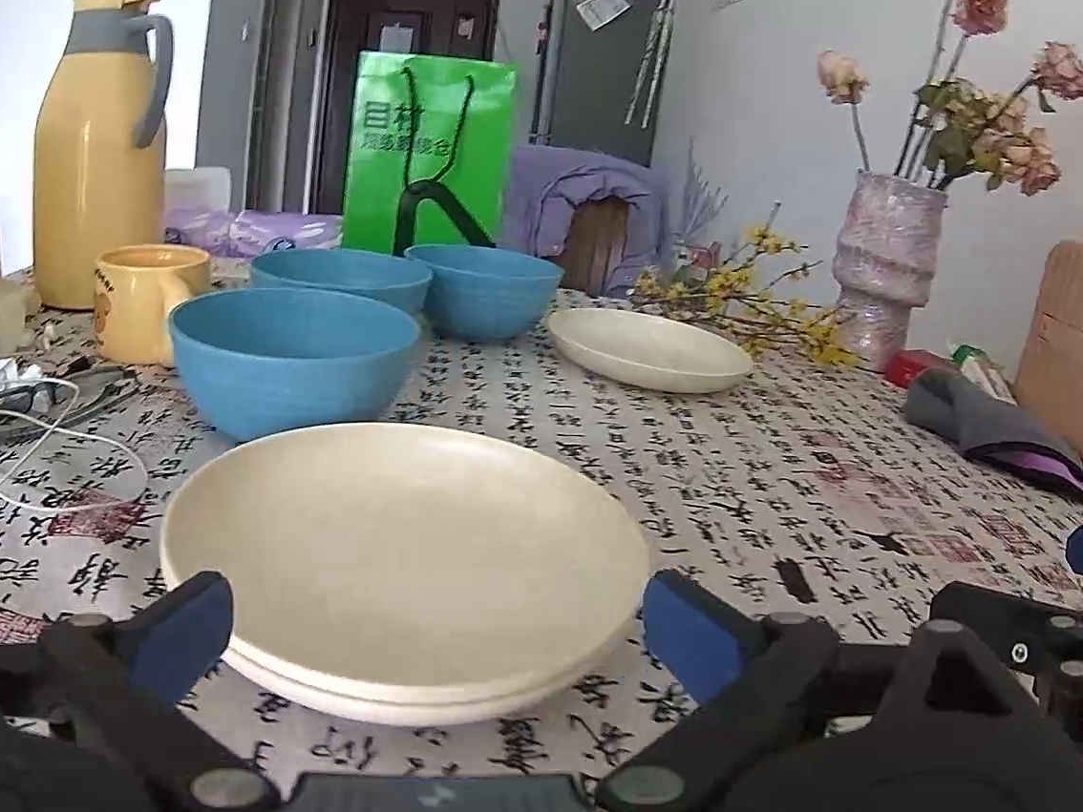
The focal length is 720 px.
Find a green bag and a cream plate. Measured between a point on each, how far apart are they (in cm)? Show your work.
Green bag: pixel (430, 145), depth: about 71.5 cm
Cream plate: pixel (668, 343), depth: about 67.6 cm
Offset across the image: about 31.6 cm
Depth offset = 71.5 - 67.6 = 3.9 cm
Straight-line distance = sqrt(offset across the image^2 + depth offset^2) = sqrt(31.6^2 + 3.9^2) = 31.8 cm
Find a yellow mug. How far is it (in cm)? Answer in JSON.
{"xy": [138, 283], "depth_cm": 47.1}
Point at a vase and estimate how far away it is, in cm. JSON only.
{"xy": [886, 244], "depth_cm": 69.3}
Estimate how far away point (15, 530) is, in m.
0.29
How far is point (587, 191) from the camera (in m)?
1.35
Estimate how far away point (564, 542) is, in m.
0.30
